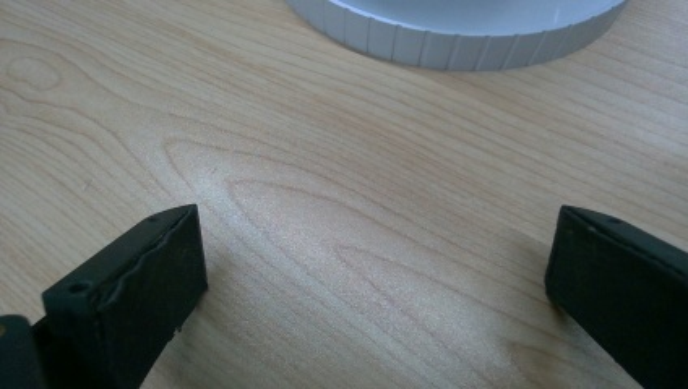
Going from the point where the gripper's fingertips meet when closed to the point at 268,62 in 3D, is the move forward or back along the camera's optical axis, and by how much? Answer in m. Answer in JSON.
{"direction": "forward", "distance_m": 0.021}

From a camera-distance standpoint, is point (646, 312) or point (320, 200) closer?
point (646, 312)

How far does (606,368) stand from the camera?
0.280ft

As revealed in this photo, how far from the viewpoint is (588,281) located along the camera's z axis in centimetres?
7.2

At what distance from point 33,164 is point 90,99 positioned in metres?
0.029

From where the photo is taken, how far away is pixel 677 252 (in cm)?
6.0

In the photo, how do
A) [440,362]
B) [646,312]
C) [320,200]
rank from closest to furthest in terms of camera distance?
1. [646,312]
2. [440,362]
3. [320,200]

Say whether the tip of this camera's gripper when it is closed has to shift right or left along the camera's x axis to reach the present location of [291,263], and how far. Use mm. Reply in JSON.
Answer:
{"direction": "left", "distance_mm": 23}

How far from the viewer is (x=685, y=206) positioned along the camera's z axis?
0.344 feet

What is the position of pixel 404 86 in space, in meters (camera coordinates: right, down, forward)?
(0.022, -0.039, 0.127)

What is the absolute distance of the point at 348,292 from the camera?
3.71 inches

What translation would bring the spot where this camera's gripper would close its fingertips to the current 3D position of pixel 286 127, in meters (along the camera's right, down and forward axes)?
(-0.028, -0.029, 0.007)

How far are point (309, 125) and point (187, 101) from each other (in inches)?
1.77

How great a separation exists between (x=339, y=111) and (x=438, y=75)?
40 mm

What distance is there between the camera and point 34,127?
0.392 ft

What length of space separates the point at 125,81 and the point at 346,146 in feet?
0.282

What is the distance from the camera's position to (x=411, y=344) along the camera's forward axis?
0.290 feet

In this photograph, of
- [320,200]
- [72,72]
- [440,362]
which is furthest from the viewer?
[72,72]

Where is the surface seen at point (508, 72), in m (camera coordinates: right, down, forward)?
(0.061, -0.045, 0.130)

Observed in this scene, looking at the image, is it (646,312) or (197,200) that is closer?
(646,312)

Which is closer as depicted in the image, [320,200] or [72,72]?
[320,200]

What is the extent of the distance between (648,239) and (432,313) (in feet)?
0.159

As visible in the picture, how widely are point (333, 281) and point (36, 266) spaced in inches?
3.26

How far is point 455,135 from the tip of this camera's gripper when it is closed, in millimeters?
39

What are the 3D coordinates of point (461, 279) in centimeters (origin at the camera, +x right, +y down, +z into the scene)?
(3.2, 2.3, 9.6)

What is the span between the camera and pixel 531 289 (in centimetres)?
9.4

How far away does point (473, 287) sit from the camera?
95 millimetres
